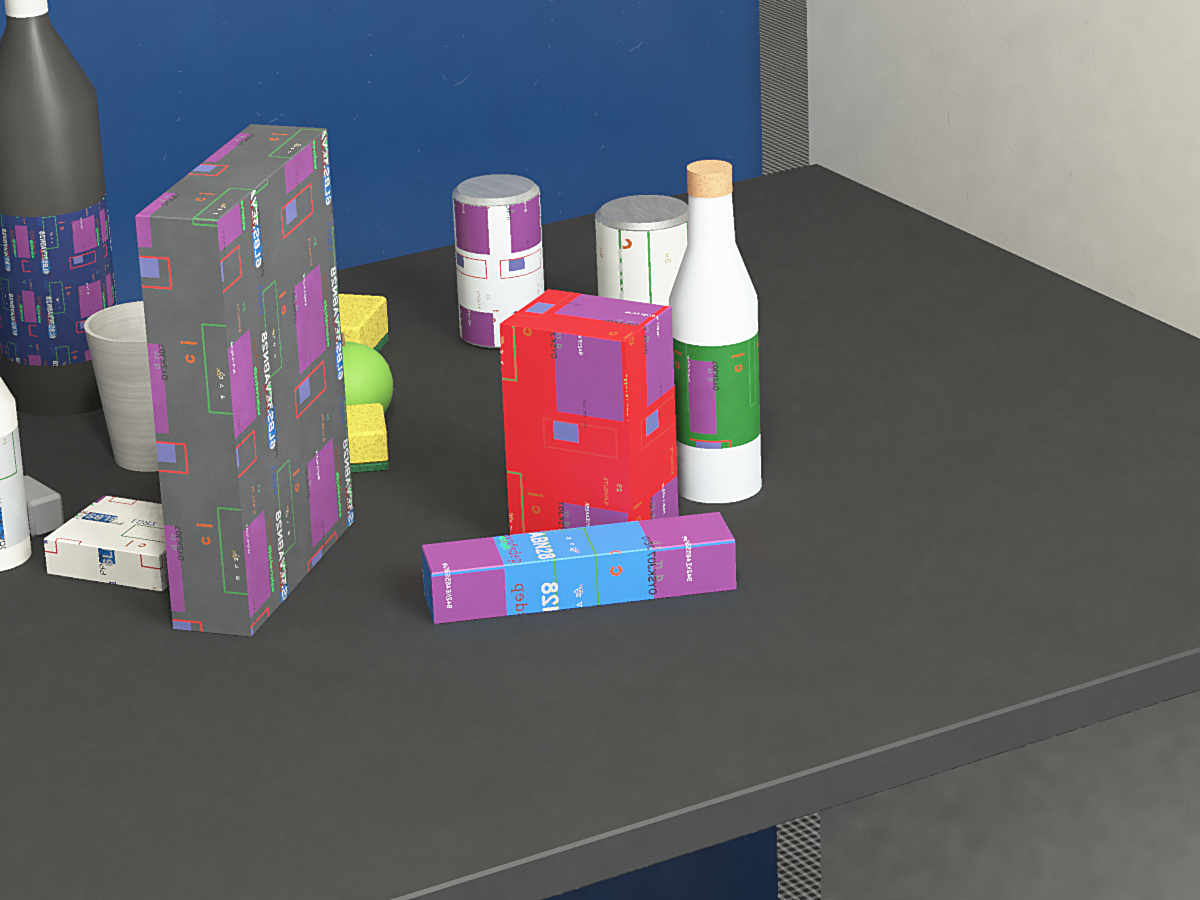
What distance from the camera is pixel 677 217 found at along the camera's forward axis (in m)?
2.677

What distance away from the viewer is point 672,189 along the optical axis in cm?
321.5

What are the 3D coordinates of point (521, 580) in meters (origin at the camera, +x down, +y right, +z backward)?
(0.083, -0.050, -2.295)

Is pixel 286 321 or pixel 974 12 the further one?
pixel 974 12

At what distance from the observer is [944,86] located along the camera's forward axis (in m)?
2.935

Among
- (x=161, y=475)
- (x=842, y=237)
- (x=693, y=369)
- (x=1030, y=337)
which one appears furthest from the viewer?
(x=842, y=237)

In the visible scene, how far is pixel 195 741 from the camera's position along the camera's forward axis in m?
2.157

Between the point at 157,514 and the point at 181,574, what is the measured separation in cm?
13.3

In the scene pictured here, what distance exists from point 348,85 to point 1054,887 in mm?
904

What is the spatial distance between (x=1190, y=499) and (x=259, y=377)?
0.641 meters

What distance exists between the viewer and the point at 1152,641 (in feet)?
7.328

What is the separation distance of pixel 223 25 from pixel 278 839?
107.1cm

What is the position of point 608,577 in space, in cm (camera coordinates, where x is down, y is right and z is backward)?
(8.2, 0.5, -230.6)

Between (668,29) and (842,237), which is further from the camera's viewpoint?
(668,29)

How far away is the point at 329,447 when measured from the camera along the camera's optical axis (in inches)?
94.32

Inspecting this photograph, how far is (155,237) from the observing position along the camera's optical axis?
2197 mm

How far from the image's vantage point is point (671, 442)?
2385mm

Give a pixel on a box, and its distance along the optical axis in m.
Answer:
[112,545], 2.365 m
